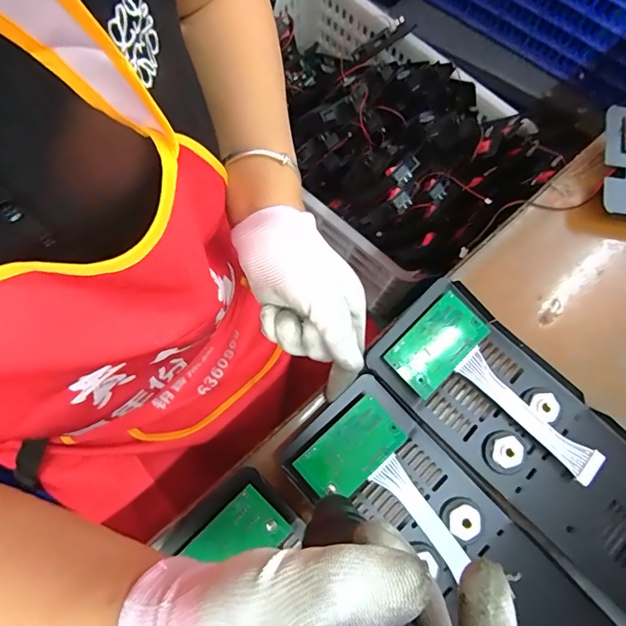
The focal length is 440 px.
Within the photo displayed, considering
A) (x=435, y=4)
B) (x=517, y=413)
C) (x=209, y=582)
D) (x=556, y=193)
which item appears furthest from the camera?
(x=435, y=4)

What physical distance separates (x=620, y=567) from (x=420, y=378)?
0.641 ft

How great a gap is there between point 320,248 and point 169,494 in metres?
0.330

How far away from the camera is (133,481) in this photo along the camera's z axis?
45.8cm

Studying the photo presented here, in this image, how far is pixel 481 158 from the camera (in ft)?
2.662

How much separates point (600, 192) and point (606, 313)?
0.333 ft

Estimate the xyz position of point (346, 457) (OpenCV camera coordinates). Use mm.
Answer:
(24, 103, 310)

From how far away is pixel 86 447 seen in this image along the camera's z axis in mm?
426

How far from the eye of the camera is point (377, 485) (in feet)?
1.030

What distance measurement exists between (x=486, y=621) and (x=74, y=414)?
0.275 metres

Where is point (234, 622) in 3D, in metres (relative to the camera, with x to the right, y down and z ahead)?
(-0.025, 0.101, 0.142)

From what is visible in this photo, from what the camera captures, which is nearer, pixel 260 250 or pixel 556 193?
pixel 260 250

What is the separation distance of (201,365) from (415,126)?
0.657m

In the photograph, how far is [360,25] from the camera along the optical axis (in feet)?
3.289

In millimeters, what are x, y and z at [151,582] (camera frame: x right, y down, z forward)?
(-70, 116, 188)

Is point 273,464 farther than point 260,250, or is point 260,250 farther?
point 273,464

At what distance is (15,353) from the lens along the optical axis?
217mm

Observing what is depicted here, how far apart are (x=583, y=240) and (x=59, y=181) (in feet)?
1.276

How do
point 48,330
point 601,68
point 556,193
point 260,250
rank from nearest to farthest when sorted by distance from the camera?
1. point 48,330
2. point 260,250
3. point 556,193
4. point 601,68

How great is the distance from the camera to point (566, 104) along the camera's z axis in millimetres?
1057

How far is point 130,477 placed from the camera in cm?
45.8

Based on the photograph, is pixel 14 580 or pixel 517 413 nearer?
pixel 14 580

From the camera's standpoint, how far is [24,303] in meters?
0.206
